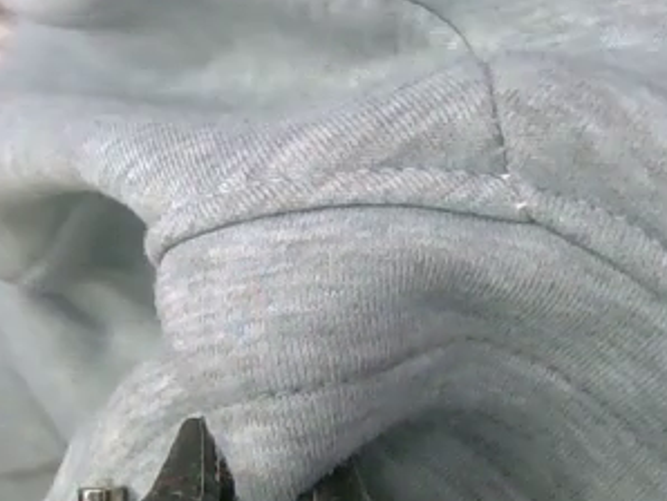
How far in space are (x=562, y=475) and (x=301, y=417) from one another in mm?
61

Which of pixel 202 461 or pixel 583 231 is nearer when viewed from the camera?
pixel 202 461

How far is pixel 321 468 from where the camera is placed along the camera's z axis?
114 mm

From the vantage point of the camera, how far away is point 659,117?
0.464 ft

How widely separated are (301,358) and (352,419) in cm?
1.1

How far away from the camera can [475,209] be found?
0.477ft

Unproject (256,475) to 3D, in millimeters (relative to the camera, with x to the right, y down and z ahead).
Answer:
(-10, 30, 116)

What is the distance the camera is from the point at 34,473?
413 millimetres

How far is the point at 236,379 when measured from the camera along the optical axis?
125 mm

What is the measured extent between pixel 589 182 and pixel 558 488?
0.184ft

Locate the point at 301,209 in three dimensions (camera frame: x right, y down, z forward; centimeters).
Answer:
(-0.5, -0.7, 14.8)

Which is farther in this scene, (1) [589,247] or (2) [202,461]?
(1) [589,247]

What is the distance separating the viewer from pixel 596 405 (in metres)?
0.155

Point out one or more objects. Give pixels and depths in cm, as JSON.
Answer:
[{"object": "jacket", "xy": [529, 231], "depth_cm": 14.6}]

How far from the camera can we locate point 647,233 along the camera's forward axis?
0.147 m

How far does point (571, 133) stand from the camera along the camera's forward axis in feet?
0.471

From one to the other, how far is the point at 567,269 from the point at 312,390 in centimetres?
5.1
